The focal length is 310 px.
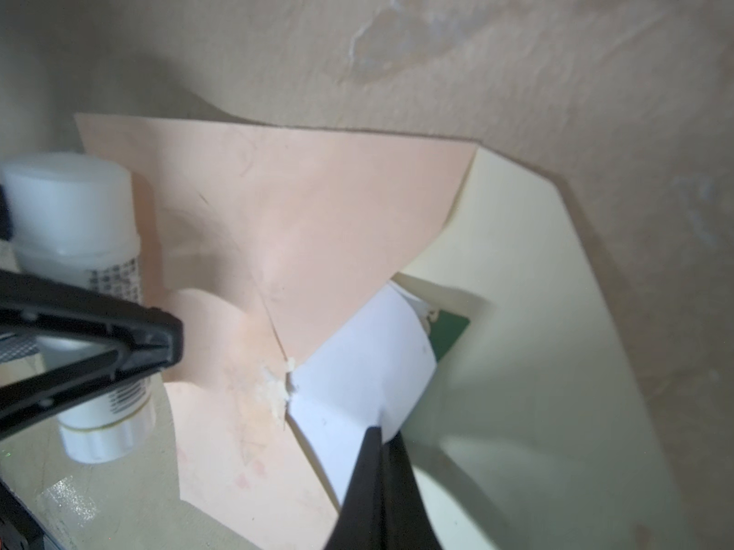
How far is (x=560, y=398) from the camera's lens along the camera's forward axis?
7.3cm

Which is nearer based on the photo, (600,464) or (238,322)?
(600,464)

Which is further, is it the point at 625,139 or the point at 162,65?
the point at 162,65

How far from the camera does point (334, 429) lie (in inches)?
4.07

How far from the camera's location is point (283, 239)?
9.5cm

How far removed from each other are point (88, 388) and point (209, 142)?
0.07 metres

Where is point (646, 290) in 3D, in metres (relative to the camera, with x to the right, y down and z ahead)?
(0.058, 0.003, 0.061)

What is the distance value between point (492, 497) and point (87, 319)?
117 mm

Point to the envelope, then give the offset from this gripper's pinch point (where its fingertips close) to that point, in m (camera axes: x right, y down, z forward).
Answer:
[309,214], offset (-0.020, -0.066, -0.005)

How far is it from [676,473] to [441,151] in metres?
0.09

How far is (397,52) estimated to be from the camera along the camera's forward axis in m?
0.07

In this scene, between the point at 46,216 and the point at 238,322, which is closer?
the point at 46,216

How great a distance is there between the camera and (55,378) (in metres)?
0.09

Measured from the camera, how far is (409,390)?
0.09m

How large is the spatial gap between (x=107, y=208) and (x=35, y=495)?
33.4cm

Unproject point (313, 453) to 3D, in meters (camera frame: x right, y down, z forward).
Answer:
(-0.018, 0.058, 0.110)

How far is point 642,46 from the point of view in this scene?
2.09 inches

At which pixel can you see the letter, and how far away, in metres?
(365, 376), 0.093 metres

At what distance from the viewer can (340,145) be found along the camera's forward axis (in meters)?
0.08
